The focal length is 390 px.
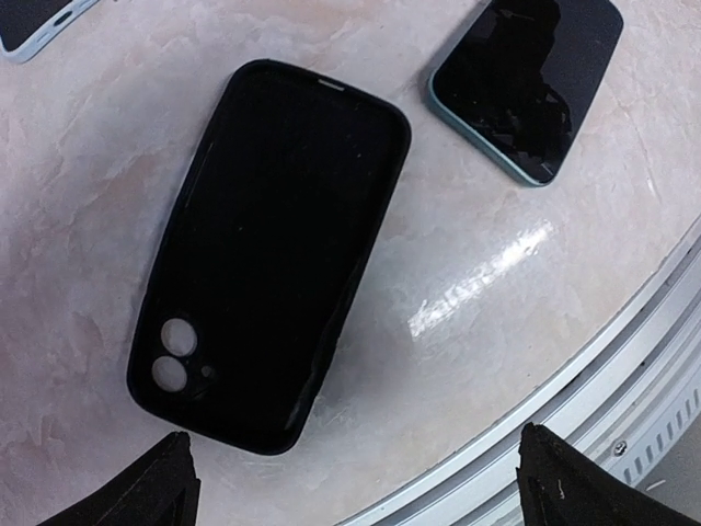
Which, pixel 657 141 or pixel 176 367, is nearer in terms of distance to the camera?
pixel 176 367

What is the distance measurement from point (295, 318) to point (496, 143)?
109mm

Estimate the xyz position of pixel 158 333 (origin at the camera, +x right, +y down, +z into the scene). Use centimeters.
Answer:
(-8.0, 2.9, 14.5)

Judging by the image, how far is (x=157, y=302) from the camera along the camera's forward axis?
0.144 meters

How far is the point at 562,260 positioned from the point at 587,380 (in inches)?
2.63

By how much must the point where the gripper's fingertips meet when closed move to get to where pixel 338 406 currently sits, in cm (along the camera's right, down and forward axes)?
(-0.7, 0.9, 6.2)

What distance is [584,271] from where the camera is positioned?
167 millimetres

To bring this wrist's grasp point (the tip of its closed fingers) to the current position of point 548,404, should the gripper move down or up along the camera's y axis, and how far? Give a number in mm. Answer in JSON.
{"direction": "down", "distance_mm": 20}

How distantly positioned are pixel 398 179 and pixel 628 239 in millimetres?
133

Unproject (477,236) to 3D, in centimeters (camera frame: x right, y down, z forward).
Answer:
(5.3, -1.2, 15.9)

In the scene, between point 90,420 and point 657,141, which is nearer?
point 90,420

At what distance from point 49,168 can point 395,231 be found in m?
0.161

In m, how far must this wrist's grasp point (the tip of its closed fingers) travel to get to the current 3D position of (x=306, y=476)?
0.079

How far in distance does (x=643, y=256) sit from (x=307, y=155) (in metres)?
0.184

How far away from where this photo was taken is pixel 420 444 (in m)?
0.161

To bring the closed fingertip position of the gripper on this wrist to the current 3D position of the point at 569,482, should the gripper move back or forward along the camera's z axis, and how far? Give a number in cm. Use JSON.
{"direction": "back", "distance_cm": 2.8}

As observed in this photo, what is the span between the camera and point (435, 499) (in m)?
0.163

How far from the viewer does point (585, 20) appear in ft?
0.508

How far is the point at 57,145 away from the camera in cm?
13.6

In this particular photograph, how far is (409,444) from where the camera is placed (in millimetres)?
160

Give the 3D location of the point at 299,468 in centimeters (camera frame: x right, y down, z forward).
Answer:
(-2.3, 9.1, 15.5)

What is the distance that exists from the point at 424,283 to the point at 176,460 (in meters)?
0.114

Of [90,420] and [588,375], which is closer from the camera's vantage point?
[90,420]

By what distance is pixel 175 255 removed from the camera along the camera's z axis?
0.144 metres

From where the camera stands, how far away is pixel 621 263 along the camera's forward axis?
170 millimetres
